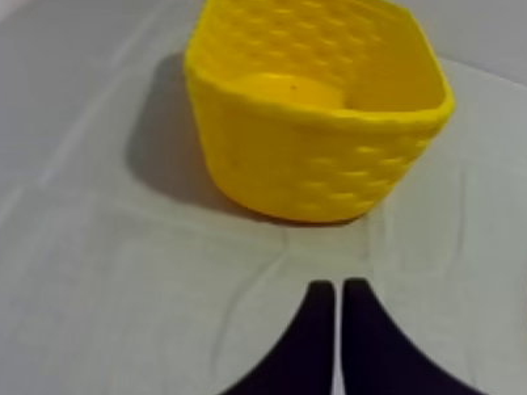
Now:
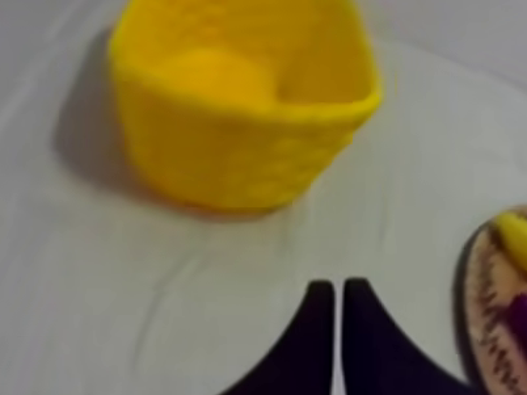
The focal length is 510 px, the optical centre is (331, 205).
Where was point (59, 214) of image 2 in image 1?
[135, 224]
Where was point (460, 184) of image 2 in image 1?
out of view
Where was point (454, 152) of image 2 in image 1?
[523, 166]
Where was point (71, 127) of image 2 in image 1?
[144, 144]
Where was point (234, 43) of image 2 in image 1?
[302, 64]
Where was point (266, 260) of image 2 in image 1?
[345, 269]
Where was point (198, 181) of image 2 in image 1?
[277, 189]
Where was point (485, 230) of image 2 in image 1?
out of view
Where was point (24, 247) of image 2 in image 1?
[99, 255]
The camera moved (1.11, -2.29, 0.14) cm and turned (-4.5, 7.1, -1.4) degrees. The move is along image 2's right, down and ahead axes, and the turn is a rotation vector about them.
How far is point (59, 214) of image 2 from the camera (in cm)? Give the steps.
In image 1: (135, 224)
Lens distortion: too large to triangulate
Depth ≈ 33.0 cm
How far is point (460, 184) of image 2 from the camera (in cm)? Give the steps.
In image 1: out of view, so can't triangulate
Depth ≈ 52.1 cm
